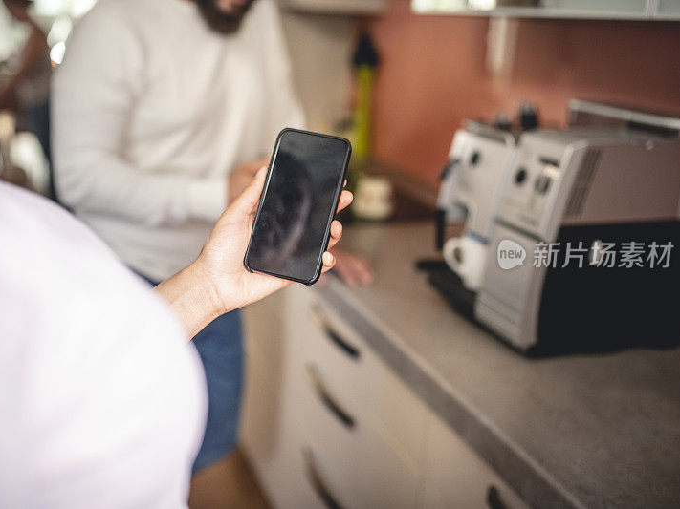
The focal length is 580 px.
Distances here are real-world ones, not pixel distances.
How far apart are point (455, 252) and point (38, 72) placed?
2.68 metres

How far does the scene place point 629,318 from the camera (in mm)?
960

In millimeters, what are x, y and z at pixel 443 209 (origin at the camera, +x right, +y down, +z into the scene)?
(206, -90, 1159)

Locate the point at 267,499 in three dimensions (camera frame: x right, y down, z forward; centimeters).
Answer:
(-23, 79, 185)

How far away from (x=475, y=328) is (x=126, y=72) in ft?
2.61

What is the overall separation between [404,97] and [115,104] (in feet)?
3.84

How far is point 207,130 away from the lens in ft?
4.07

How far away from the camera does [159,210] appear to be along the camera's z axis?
1138 mm

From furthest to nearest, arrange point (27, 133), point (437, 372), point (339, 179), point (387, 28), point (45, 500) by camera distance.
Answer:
point (27, 133), point (387, 28), point (437, 372), point (339, 179), point (45, 500)

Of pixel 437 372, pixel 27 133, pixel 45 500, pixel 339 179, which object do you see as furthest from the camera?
pixel 27 133

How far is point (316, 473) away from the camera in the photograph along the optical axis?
1.42 metres

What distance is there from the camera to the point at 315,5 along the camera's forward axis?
190 cm

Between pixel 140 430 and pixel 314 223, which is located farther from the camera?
pixel 314 223

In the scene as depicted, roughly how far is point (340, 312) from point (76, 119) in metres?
0.63

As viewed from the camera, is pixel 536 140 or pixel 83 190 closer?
pixel 536 140

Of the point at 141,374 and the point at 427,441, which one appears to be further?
the point at 427,441

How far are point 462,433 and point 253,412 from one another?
1.13m

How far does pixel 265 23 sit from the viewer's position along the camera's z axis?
1377 mm

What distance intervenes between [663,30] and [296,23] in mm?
1326

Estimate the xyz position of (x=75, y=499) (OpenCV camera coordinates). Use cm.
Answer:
(-14, 13, 30)

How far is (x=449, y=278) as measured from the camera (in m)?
1.12

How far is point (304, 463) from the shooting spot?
1495 mm

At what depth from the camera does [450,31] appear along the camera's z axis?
68.7 inches
